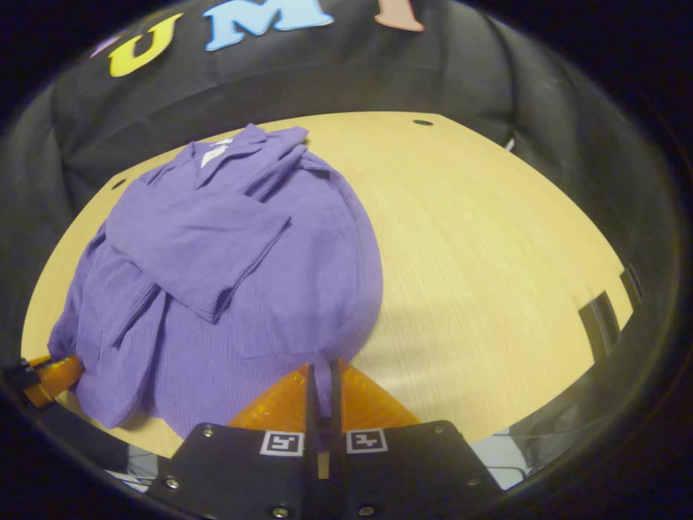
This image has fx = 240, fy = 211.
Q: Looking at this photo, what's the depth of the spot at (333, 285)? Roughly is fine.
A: 18 cm
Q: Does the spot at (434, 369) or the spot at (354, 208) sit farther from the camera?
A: the spot at (354, 208)
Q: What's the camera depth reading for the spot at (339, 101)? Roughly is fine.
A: 53 cm
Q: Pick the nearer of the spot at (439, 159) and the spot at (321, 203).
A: the spot at (321, 203)
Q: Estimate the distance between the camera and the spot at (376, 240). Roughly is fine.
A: 20 cm
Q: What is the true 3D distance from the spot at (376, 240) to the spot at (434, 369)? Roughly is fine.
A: 13 cm
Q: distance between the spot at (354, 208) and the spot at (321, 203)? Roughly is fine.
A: 4 cm
